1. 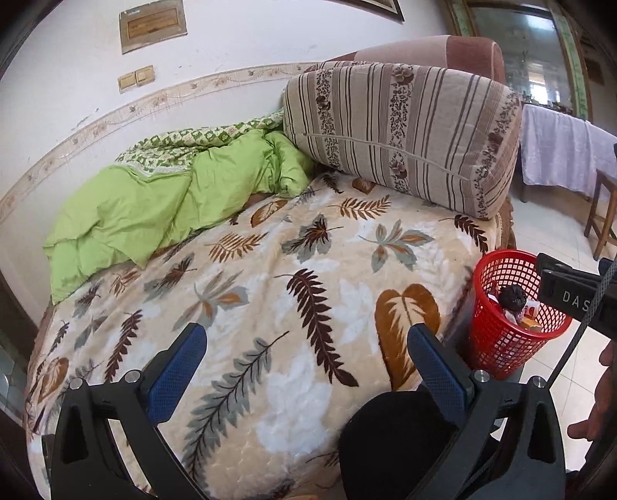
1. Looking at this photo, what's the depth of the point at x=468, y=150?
36 cm
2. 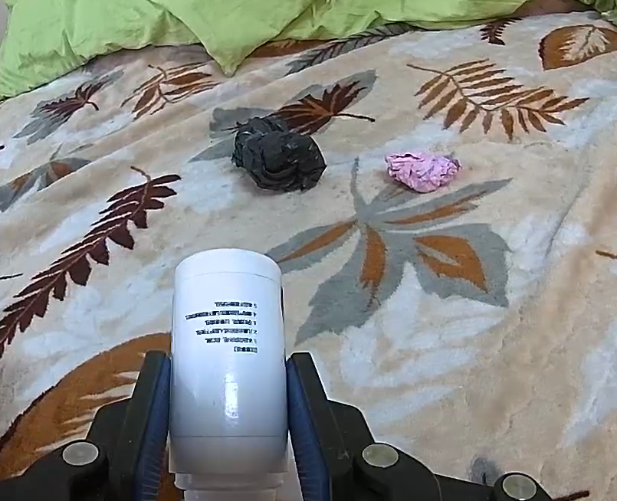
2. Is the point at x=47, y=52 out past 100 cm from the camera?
no
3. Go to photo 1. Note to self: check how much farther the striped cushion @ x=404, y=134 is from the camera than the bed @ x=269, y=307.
12 cm
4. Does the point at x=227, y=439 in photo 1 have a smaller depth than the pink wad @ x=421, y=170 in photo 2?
yes
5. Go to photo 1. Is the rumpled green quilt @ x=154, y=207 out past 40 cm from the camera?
yes
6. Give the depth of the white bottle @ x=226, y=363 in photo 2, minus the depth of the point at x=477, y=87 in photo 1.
-18 cm
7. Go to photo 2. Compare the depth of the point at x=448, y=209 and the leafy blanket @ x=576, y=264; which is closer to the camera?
the leafy blanket @ x=576, y=264
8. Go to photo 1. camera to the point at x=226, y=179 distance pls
72 cm
